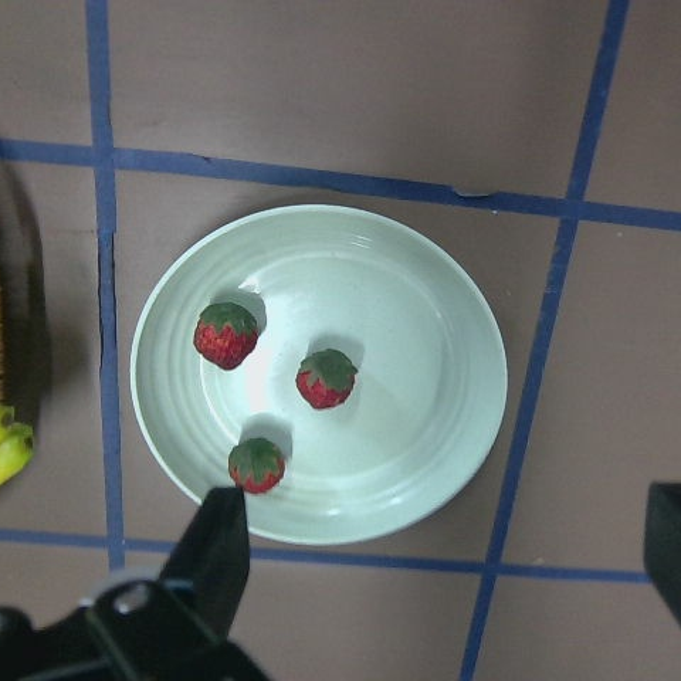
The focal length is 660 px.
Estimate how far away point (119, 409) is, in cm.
37.7
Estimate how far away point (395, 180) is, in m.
0.336
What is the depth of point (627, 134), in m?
0.333
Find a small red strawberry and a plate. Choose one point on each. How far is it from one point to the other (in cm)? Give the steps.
Small red strawberry: pixel (226, 332), depth ≈ 32.9 cm
Plate: pixel (339, 277), depth ≈ 34.6 cm
Gap across the image ≈ 6.2 cm
Depth gap = 34.6 − 32.9 = 1.7 cm
Distance = √(gap across the image² + depth gap²) = √(6.2² + 1.7²) = 6.4 cm
